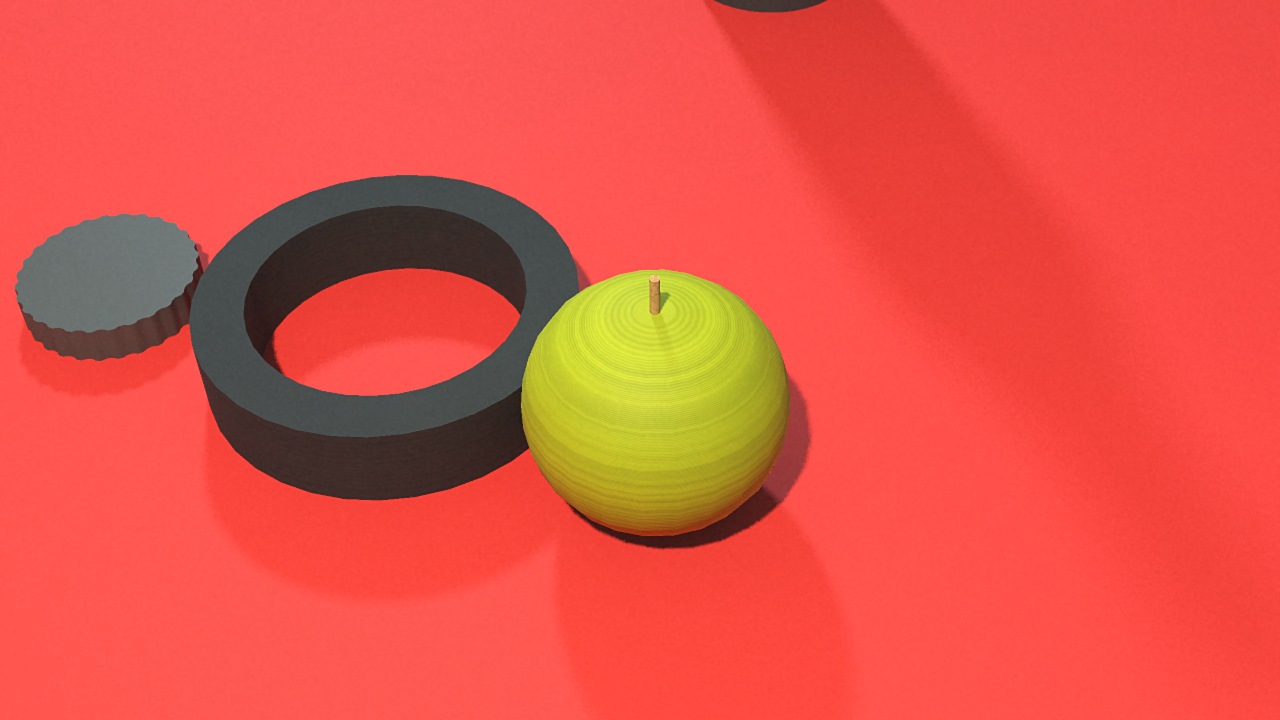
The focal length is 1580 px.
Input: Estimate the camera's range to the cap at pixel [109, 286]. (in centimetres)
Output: 45.0
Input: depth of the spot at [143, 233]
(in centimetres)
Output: 46.7
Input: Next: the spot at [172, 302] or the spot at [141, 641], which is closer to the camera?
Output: spot at [141, 641]
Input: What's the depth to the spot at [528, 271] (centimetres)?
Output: 43.3
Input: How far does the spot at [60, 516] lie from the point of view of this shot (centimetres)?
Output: 40.4
